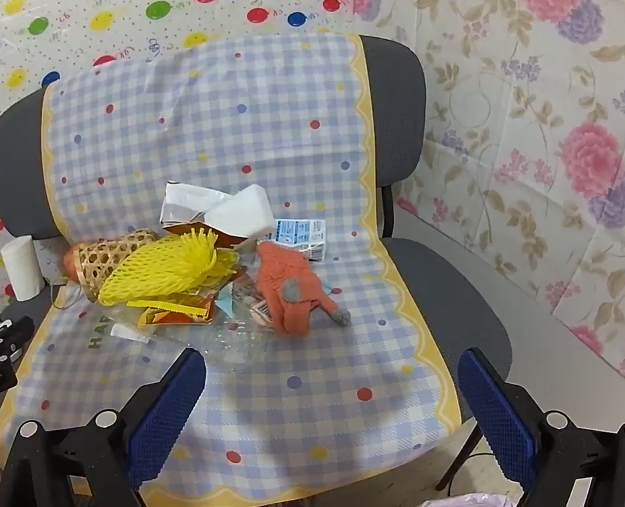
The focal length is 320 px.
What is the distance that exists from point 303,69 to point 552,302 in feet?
1.881

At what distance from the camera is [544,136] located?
0.374 metres

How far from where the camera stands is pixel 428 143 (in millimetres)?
606

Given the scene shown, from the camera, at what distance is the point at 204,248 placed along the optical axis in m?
0.308

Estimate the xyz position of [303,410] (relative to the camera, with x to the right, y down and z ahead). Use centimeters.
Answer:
(-1.0, 15.2, 28.3)

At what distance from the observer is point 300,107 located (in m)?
0.463

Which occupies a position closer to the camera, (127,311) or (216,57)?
(127,311)

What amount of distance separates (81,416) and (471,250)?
69.6 centimetres

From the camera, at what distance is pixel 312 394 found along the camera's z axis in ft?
0.974

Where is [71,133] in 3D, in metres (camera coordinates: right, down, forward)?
(-0.399, -0.200, 0.384)

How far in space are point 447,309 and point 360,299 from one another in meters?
0.117

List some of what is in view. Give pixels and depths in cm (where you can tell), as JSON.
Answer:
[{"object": "orange glove", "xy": [291, 294], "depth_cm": 32.9}, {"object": "small printed carton", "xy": [301, 232], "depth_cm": 50.0}, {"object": "clear plastic wrap", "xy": [234, 341]}]

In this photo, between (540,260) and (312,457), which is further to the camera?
(540,260)

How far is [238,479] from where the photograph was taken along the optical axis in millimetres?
251

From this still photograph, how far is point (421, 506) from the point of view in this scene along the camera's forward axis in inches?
12.62

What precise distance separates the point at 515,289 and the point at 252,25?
0.773 m

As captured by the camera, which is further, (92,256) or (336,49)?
(336,49)

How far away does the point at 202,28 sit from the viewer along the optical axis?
0.519 metres
